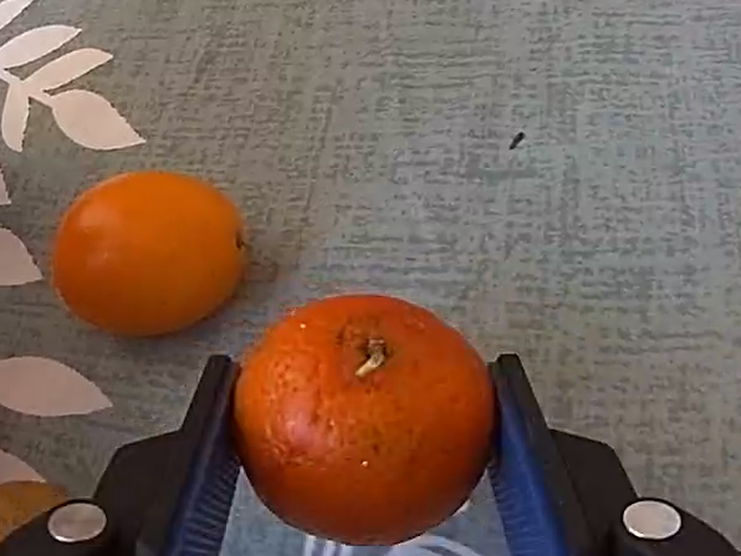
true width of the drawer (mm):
no drawer in view
